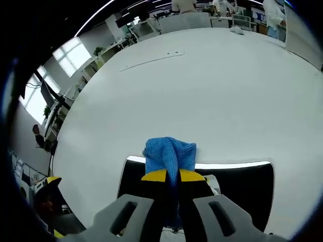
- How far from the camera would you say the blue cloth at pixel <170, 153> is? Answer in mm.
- It's about 111 mm away.
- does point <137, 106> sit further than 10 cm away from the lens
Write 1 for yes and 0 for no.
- 1
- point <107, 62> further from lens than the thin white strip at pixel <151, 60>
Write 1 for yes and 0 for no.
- 1
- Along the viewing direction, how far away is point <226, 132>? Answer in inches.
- Looks like 5.6 in.
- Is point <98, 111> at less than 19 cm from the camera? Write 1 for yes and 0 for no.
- 0
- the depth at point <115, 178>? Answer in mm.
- Somewhere near 155 mm.
